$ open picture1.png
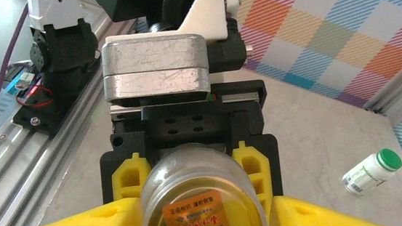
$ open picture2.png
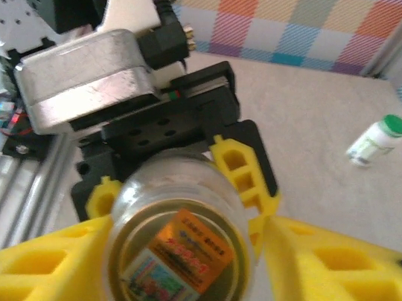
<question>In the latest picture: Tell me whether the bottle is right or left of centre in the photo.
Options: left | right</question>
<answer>right</answer>
